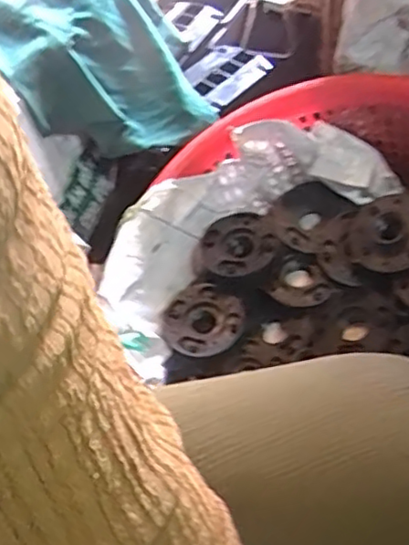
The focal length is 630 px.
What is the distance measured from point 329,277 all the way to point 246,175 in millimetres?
162

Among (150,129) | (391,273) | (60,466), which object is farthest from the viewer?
(150,129)

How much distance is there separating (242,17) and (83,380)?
87.8 cm

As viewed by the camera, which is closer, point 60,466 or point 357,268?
point 60,466

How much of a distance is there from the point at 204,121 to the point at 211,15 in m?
0.218

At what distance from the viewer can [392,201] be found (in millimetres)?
732

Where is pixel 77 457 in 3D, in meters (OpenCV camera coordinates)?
(-0.037, 0.055, 0.182)

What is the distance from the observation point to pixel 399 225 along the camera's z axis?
2.342ft

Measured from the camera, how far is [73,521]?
0.608ft

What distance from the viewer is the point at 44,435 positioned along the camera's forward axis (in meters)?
0.174

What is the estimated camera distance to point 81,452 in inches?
7.22

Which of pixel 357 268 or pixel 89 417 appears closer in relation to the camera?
pixel 89 417

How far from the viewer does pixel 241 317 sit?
748mm

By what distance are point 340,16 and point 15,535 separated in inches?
25.92

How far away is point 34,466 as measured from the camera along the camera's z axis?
17.4 centimetres

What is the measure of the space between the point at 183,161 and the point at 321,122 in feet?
0.562

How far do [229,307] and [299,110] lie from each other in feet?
0.798

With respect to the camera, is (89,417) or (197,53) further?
(197,53)

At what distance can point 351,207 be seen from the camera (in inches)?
30.83

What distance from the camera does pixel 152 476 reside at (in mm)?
209

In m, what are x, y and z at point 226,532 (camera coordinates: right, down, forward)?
(0.009, 0.105, 0.244)

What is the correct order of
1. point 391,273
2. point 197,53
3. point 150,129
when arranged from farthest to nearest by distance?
point 197,53
point 150,129
point 391,273

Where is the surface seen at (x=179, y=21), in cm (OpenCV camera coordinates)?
(-3.4, -35.4, 92.5)
